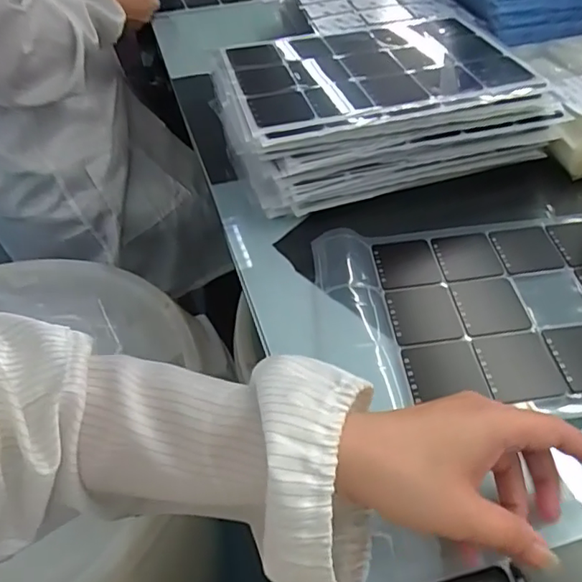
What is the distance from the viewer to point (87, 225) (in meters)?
0.915

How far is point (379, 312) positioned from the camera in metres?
0.425

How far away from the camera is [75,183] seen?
89.0cm

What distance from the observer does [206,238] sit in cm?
99.8

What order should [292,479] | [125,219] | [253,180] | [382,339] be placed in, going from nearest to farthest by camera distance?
[292,479]
[382,339]
[253,180]
[125,219]

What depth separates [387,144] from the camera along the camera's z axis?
1.559 feet

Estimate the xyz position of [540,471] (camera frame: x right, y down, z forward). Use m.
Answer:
(0.138, 0.100, 0.298)

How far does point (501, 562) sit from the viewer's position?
0.288m

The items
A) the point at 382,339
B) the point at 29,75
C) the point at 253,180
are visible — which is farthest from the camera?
the point at 29,75

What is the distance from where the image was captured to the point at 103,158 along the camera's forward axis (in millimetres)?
911

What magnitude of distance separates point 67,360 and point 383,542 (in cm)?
20.7

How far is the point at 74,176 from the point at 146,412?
67.1cm

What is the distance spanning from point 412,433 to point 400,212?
0.324 metres

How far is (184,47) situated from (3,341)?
0.747 m

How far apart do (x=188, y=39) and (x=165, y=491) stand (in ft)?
2.751

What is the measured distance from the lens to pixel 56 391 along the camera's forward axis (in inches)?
12.84

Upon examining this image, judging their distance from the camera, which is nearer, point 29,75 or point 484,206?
point 484,206

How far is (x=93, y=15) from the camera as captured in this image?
0.807 meters

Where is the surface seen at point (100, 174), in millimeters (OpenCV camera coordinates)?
(-299, -185, 912)

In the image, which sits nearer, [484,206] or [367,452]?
[367,452]

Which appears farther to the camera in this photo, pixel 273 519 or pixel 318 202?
pixel 318 202

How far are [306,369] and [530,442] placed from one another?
0.390ft

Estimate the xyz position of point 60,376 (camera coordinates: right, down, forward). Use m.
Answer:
(-0.130, 0.048, 0.334)
